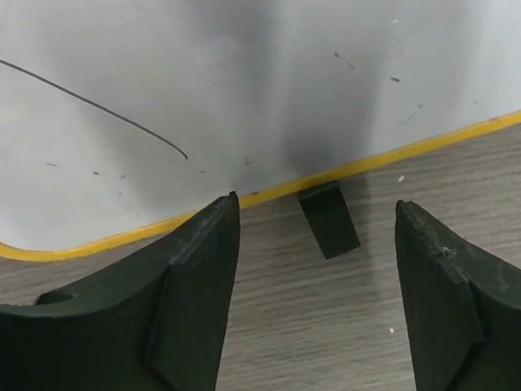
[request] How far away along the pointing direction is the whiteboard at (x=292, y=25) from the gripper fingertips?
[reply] 0.7 cm or so.
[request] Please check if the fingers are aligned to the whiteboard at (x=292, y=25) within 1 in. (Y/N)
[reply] N
